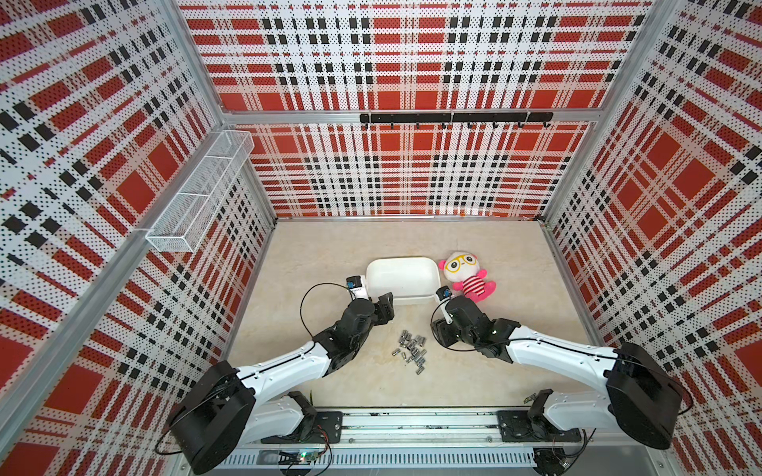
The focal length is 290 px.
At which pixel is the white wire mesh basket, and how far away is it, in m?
(179, 227), 0.694 m
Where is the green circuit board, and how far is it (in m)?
(304, 457), 0.700 m
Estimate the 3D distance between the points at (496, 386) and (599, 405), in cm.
34.4
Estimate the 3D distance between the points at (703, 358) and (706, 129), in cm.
50.0
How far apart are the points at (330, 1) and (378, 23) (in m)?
0.123
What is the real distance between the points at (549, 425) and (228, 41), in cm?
122.6
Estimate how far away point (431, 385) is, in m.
0.817
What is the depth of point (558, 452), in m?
0.722
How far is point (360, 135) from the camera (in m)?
0.989
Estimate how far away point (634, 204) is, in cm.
82.2
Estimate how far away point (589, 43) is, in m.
0.782
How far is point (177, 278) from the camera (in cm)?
74.8
